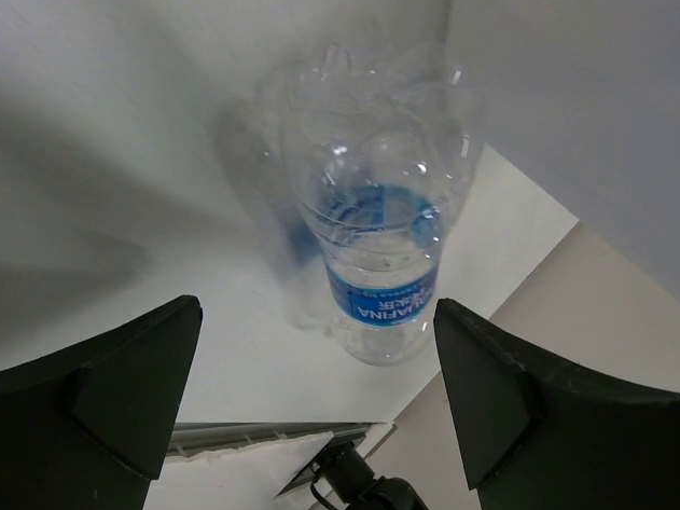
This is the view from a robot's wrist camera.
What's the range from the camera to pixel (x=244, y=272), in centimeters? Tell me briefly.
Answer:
Somewhere near 19.9cm.
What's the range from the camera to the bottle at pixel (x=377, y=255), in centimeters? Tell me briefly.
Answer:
Somewhere near 18.3cm.
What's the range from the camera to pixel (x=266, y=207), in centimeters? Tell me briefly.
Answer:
Somewhere near 18.1cm.
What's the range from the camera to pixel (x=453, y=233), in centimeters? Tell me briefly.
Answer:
Somewhere near 37.2cm.
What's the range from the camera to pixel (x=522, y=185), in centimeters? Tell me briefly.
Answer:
Somewhere near 42.4cm.
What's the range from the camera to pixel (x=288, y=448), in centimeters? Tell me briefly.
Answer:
Somewhere near 43.3cm.
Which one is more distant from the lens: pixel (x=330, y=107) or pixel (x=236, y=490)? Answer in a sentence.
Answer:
Pixel (x=236, y=490) is farther.
